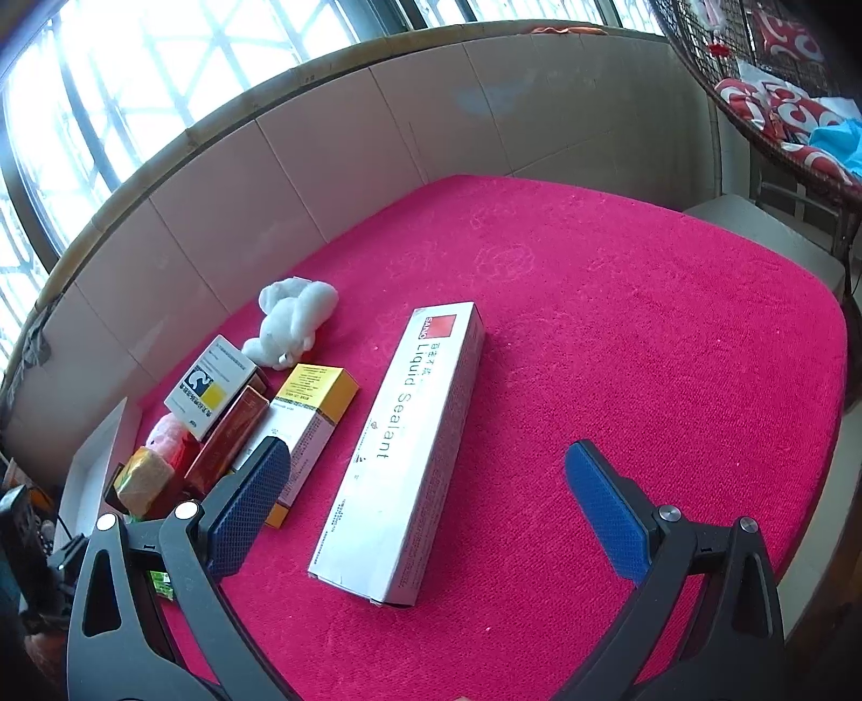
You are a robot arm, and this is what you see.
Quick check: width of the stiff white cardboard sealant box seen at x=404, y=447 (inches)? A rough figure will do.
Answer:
2 inches
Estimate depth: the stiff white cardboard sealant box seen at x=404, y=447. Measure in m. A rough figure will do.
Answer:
0.15 meters
